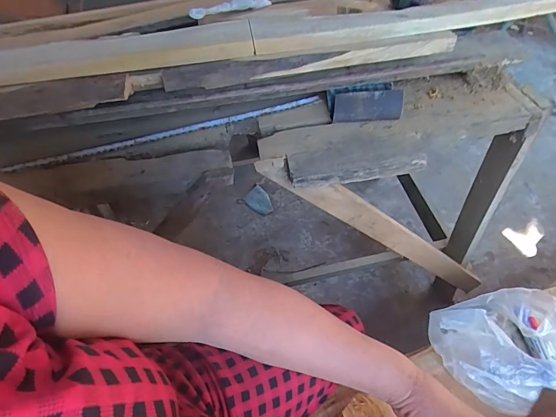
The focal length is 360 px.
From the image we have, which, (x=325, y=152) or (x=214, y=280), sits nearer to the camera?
(x=214, y=280)

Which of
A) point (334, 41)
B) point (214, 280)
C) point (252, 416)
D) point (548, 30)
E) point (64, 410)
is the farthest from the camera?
point (548, 30)

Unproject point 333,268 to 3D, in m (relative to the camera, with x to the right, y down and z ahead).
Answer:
(0.142, 0.154, 0.929)

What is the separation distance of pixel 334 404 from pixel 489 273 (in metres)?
0.762

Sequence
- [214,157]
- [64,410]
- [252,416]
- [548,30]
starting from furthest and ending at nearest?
1. [548,30]
2. [214,157]
3. [252,416]
4. [64,410]

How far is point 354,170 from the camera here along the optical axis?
499mm

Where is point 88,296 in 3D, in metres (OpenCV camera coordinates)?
(-0.107, 0.050, 0.206)

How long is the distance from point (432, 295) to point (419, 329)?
0.369ft

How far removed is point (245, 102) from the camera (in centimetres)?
54.7

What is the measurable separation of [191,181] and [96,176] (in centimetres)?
13.9

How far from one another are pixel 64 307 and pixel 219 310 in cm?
11.9

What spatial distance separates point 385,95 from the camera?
536 mm

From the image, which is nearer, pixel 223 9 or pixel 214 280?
pixel 214 280

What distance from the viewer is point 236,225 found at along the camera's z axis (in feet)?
4.090

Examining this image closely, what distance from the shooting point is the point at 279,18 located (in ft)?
1.689

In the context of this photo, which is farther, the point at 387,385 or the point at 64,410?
the point at 387,385

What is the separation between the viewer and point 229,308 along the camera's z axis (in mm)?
293

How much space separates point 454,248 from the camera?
85.8 cm

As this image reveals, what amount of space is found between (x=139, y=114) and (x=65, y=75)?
0.101m

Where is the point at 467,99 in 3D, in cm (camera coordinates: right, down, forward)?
(30.8, -17.6, 58.9)

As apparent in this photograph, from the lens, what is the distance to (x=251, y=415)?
417 millimetres

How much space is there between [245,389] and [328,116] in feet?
1.325

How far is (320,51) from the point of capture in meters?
0.485
